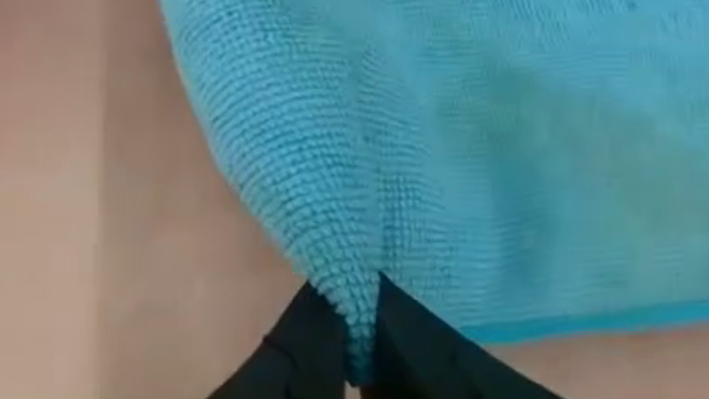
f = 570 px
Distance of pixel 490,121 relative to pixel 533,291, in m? About 0.046 m apart.
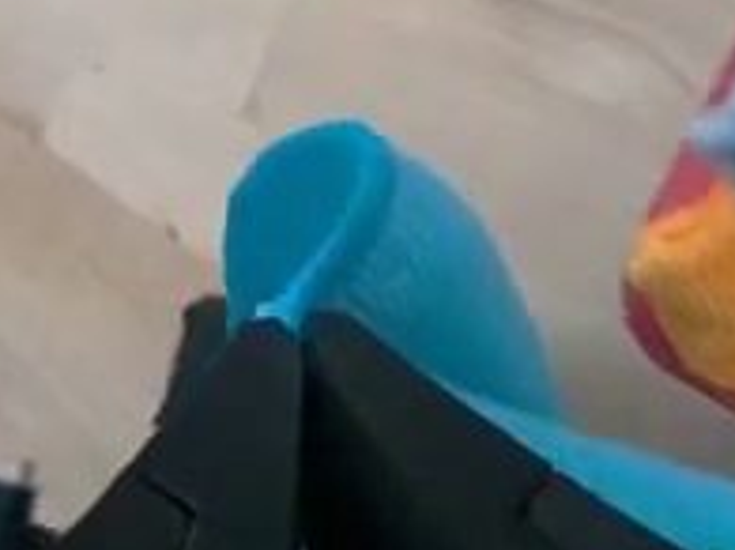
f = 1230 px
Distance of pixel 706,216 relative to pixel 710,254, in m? About 0.007 m apart.
